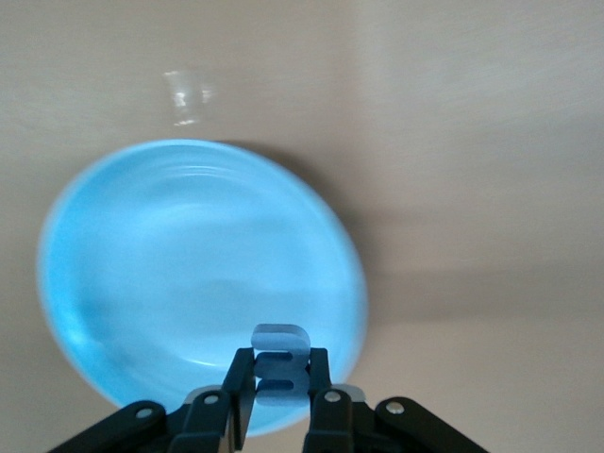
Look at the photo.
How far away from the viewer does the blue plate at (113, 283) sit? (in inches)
About 10 in.

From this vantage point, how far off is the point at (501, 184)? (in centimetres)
About 21 cm.

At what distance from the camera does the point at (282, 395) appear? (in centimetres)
About 15 cm.

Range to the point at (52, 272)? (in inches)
About 9 in.

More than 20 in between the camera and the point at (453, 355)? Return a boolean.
False

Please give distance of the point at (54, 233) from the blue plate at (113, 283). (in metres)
About 0.05 m.

